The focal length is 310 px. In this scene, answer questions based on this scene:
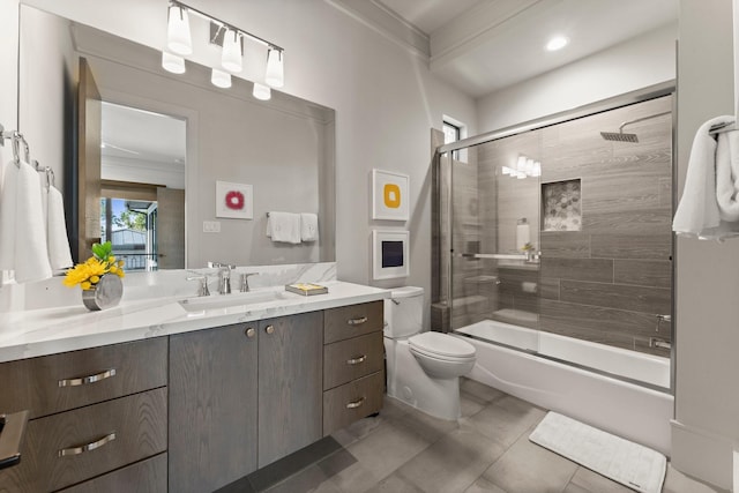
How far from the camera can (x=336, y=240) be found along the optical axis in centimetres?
222

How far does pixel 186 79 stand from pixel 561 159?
2857 millimetres

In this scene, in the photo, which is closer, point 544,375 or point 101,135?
point 101,135

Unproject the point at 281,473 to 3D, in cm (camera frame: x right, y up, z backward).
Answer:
(-42, -109, -151)

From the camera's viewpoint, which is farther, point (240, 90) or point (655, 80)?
point (655, 80)

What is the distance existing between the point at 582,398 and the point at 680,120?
64.5 inches

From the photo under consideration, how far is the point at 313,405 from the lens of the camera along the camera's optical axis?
1.44m

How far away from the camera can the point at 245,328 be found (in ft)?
4.08

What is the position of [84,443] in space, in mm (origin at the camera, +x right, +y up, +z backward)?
(-843, -585, -929)

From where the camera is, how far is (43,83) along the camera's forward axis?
1271mm

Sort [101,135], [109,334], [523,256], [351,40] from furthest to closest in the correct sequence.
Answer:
[523,256]
[351,40]
[101,135]
[109,334]

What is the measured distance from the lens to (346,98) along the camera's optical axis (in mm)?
2293

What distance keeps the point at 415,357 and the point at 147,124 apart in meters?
2.00

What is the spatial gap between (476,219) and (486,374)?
4.48 ft

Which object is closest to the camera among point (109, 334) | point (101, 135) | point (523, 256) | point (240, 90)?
point (109, 334)

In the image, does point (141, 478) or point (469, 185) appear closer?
point (141, 478)

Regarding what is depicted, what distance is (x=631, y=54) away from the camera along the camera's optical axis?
249cm

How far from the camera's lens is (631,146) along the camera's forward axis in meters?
2.38

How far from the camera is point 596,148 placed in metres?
2.55

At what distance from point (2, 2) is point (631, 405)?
11.1 ft

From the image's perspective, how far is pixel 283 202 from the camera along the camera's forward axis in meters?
1.97

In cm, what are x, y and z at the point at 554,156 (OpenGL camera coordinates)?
(162, 79, -275)

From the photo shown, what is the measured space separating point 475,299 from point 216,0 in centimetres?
292
